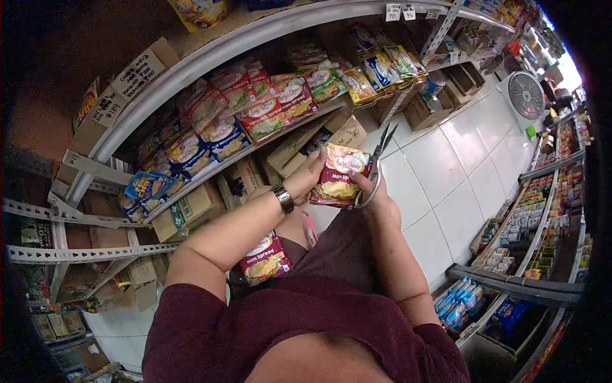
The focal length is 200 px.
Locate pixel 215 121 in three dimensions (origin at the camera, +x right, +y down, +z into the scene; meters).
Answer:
(-0.213, -0.167, 0.438)

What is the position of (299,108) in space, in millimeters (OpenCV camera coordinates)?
(-2, -209, 483)

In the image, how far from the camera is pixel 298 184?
352 millimetres

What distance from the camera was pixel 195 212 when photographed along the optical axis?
0.581 metres

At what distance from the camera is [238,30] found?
0.196m

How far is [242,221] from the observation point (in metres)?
0.321

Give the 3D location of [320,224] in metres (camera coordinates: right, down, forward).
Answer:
(0.095, 0.168, 0.906)

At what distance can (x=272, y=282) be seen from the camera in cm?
37.5

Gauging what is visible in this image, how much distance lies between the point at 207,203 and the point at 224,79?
38.7 centimetres

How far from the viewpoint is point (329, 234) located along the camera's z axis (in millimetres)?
493

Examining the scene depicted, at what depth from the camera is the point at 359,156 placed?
0.374 m

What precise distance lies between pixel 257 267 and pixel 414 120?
107.5 cm

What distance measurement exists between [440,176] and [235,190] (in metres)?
1.134

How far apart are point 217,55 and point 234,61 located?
0.224m

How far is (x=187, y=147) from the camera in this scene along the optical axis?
1.436ft

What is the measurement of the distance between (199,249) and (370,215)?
0.329 meters

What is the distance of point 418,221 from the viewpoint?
0.934 m
